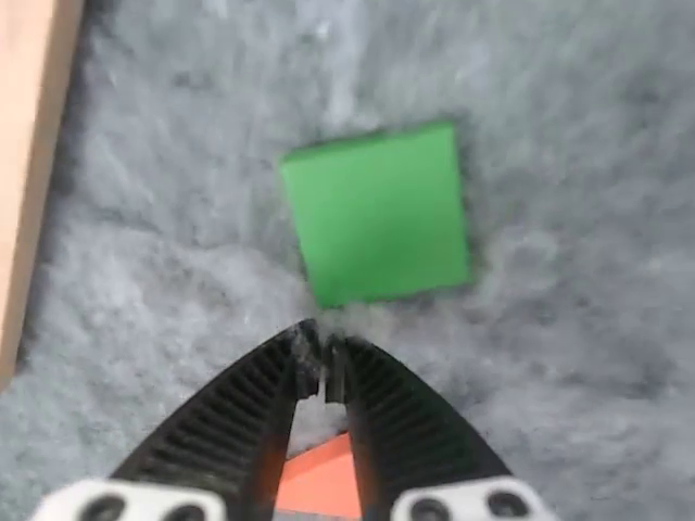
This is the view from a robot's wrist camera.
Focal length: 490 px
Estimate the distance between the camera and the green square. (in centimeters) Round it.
10 centimeters.

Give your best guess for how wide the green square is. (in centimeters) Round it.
4 centimeters.

